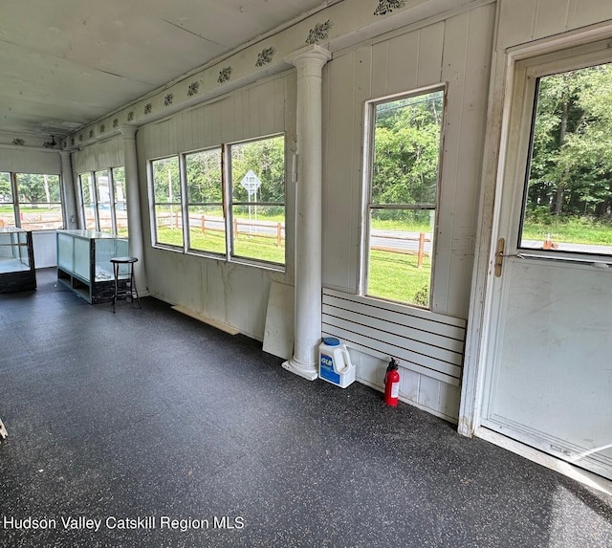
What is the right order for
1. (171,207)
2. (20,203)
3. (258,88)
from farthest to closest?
(20,203), (171,207), (258,88)

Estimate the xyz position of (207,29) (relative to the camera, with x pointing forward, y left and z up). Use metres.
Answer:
(2.68, 0.75, 1.87)

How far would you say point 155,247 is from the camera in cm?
504

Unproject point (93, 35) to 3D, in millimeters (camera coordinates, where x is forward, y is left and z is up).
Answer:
(2766, 1677, 1877)

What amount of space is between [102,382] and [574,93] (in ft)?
11.7

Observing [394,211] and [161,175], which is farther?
[161,175]

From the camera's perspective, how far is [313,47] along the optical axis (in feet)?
8.01

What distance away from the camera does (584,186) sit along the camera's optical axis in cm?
175

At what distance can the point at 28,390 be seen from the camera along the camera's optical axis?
2.62 meters

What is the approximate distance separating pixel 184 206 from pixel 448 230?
3.36 meters

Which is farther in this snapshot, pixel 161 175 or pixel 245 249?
pixel 161 175

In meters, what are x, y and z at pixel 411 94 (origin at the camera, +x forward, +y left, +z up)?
(2.23, -0.67, 1.14)

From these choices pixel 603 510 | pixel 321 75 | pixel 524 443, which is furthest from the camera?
pixel 321 75

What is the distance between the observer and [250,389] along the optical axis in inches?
106

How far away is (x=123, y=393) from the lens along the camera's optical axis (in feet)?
8.57

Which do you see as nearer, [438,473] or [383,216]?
[438,473]

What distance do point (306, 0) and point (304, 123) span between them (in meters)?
0.75

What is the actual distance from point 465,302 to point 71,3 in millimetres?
3198

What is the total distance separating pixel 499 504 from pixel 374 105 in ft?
7.95

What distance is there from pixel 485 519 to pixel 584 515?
46 centimetres

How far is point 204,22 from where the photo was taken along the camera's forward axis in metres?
2.57

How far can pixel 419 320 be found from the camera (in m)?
2.34

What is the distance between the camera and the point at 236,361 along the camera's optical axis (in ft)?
10.5
